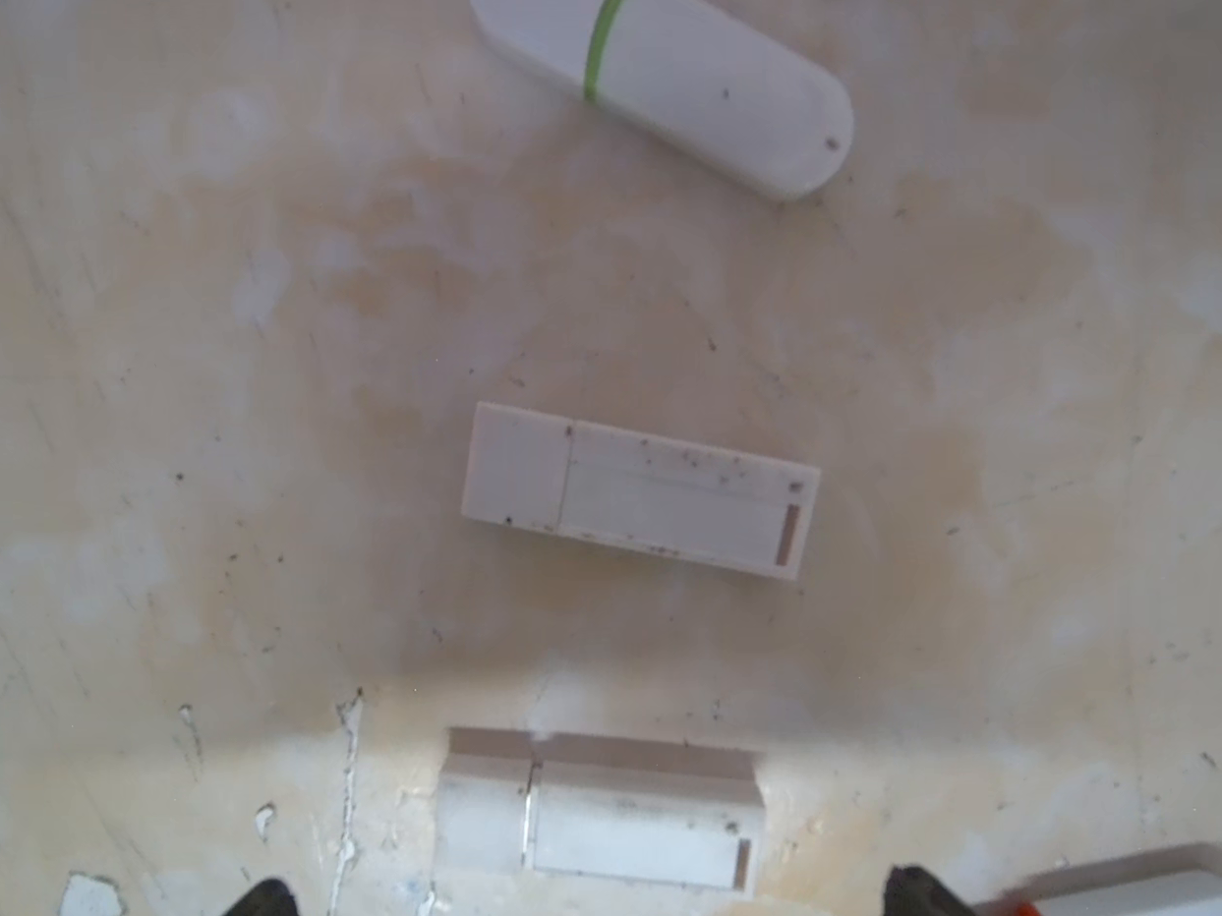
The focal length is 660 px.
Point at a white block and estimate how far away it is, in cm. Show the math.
Position in the image: (561, 476)
Edges: (469, 459), (809, 524)
Apparent span = √((809 − 469)² + (524 − 459)²) = 346 px
True span ≈ 5.7 cm
Distance = focal length × true span / apparent span = 660 × 5.7 / 346 = 10.9 cm
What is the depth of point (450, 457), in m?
0.11
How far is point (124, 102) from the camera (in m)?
0.11
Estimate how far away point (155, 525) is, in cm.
11.7
